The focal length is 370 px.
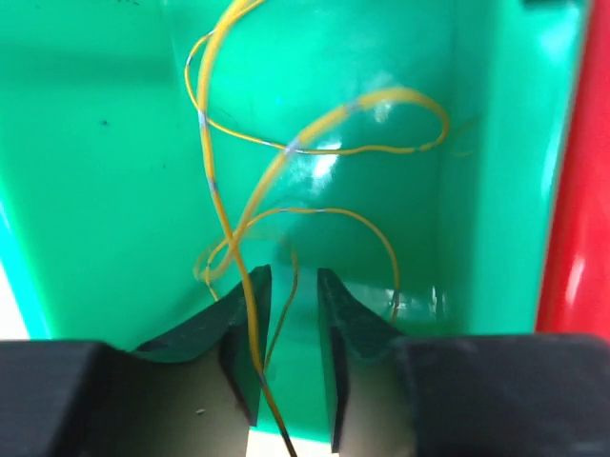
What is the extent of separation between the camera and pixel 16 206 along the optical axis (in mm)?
91

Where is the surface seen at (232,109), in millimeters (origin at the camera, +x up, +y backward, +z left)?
(47, -140, 29)

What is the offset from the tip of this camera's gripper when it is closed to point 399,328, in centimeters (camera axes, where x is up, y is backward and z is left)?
(-2.3, -0.5, -4.4)

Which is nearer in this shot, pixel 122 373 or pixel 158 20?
pixel 122 373

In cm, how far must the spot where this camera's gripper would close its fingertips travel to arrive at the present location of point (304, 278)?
1.0

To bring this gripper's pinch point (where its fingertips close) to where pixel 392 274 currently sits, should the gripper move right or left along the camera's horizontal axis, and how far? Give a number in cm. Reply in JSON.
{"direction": "right", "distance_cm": 3.9}

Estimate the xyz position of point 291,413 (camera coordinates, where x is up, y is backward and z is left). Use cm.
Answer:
(-7.3, -15.1, 0.7)

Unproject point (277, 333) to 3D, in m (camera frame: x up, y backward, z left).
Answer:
(-0.046, -0.173, 0.014)

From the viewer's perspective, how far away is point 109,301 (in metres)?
0.12

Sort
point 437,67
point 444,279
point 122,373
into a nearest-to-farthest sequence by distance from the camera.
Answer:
1. point 122,373
2. point 437,67
3. point 444,279

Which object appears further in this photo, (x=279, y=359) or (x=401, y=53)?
(x=279, y=359)

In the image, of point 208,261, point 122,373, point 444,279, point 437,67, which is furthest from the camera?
point 208,261

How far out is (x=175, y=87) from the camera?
141 millimetres

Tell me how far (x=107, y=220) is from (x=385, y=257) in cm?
9.8

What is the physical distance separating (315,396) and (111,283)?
0.09m

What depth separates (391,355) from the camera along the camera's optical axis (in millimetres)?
37

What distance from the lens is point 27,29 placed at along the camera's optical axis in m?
0.09

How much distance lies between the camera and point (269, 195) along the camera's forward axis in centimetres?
14.9

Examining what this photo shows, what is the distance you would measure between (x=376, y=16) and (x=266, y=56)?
39 millimetres

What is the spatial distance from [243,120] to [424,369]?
126mm

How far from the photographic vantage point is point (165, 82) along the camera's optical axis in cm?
13.6

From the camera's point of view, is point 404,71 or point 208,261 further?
point 208,261

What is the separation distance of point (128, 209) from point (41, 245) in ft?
0.10

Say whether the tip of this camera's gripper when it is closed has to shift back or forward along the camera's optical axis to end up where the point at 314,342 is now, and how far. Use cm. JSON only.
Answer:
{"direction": "forward", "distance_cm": 2.0}

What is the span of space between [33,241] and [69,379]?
0.259 ft

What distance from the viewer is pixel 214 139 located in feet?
0.48

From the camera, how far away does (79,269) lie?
105mm
